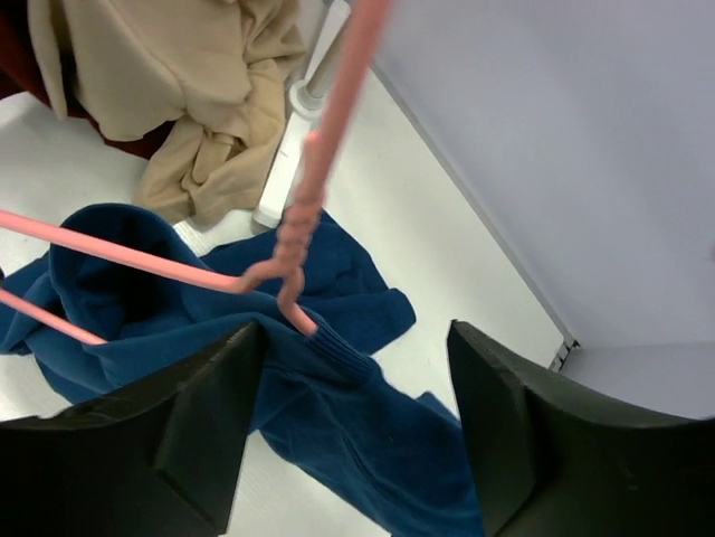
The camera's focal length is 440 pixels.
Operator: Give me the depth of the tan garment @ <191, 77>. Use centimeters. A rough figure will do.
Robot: 39 cm
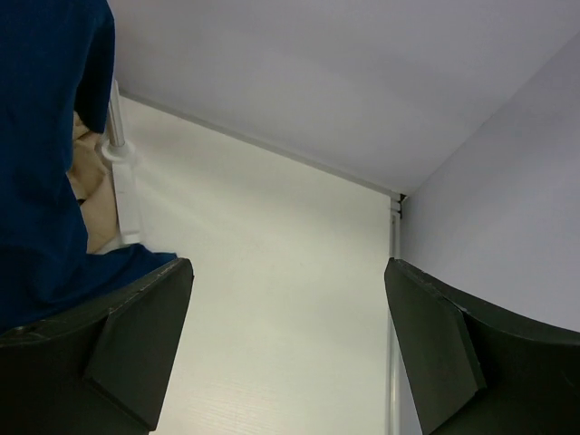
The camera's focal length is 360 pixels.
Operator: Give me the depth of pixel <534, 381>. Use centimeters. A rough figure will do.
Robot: 6 cm
